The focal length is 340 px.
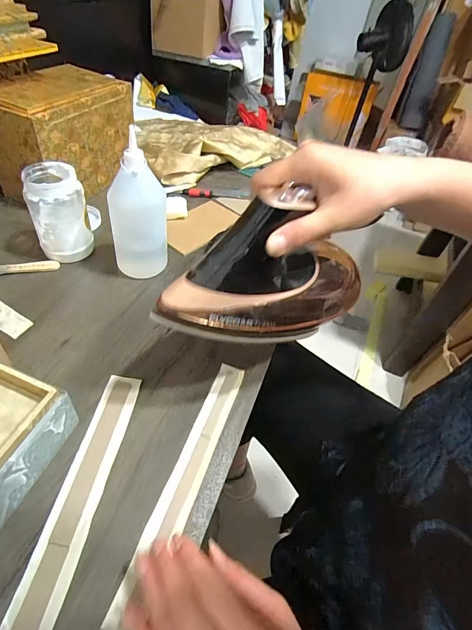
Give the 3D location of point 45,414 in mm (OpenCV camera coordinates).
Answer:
(-168, 87, 287)

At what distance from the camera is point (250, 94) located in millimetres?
1450

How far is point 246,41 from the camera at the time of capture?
119.7 cm

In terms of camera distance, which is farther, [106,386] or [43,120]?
[43,120]

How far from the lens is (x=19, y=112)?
1.543 feet

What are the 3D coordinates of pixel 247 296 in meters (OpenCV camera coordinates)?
(0.009, -0.016, 0.302)

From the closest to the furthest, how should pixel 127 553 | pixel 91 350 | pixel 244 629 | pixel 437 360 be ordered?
1. pixel 244 629
2. pixel 127 553
3. pixel 91 350
4. pixel 437 360

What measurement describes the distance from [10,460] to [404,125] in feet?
9.573

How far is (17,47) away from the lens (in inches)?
19.47

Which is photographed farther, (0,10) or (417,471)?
(0,10)

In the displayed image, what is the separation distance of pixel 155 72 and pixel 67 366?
4.060 feet

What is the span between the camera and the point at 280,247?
0.274m

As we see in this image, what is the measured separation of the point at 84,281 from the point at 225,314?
0.973 feet

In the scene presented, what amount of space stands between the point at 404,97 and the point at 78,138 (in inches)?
99.60

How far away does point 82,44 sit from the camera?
0.985 metres

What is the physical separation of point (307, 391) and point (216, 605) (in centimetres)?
38.7

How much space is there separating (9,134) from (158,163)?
0.877 feet

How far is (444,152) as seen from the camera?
0.842m

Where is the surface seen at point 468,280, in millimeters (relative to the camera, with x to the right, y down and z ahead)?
(705, -108, 1116)

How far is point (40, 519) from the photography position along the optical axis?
0.289 m

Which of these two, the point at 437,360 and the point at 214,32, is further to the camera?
the point at 437,360

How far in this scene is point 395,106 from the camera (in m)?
2.383

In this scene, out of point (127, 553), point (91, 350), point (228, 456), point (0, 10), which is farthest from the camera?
point (0, 10)
